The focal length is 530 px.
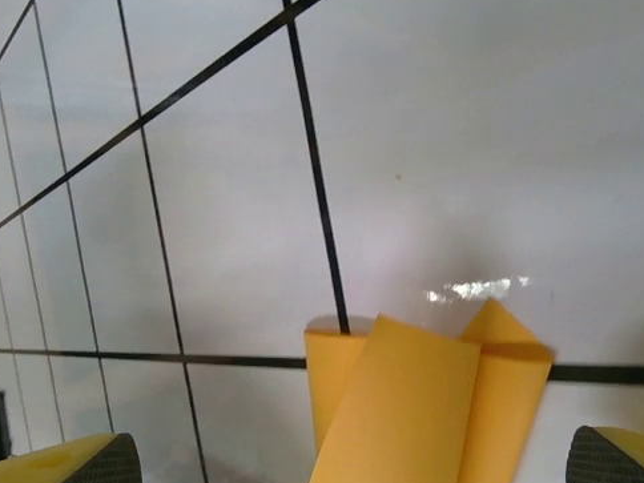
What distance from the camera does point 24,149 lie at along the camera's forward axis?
1.140ft

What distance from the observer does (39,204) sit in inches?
13.32

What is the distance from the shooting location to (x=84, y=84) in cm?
26.1

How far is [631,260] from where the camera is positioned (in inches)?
3.59

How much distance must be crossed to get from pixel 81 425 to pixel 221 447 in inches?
6.76

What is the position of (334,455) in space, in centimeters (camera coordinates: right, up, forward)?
(0.3, -5.1, 12.3)

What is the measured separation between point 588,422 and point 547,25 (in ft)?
0.25

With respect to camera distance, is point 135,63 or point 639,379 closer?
point 639,379

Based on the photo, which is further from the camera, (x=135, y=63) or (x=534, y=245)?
(x=135, y=63)

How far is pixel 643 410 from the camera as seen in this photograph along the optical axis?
0.09m

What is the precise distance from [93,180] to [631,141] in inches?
9.66

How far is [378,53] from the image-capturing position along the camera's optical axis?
128 millimetres

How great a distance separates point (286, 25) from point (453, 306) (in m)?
0.09

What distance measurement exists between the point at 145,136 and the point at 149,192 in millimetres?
23

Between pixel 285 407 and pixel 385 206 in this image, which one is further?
pixel 285 407

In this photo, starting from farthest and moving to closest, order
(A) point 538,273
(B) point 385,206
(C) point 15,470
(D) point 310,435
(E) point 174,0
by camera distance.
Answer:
(E) point 174,0 → (D) point 310,435 → (B) point 385,206 → (A) point 538,273 → (C) point 15,470

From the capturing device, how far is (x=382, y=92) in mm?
128

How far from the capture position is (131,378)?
0.26 meters

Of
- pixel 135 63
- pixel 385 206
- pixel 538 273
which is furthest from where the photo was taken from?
pixel 135 63

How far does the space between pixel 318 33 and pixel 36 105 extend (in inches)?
9.65

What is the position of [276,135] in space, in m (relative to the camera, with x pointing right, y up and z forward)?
(-0.014, 0.032, 0.159)

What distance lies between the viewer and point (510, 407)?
0.361ft

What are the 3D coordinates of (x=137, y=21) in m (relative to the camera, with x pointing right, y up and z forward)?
(-0.073, 0.087, 0.214)
